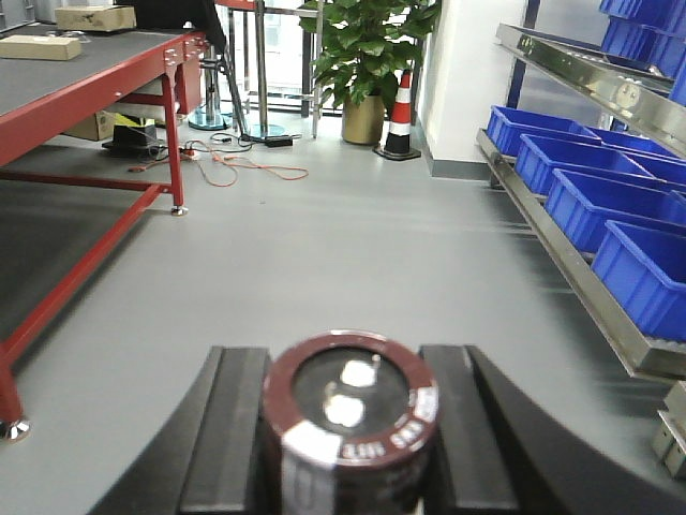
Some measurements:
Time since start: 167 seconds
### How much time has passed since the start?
167 seconds

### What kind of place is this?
An indoor workspace or storage area

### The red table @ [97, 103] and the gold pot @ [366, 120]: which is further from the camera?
the gold pot

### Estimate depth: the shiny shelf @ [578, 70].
roughly 1.79 meters

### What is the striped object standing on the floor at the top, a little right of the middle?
A traffic cone

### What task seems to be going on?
No clear task is under way; the gripper is just facing an open stretch of floor.

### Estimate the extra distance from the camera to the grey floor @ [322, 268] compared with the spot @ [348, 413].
roughly 2.05 meters

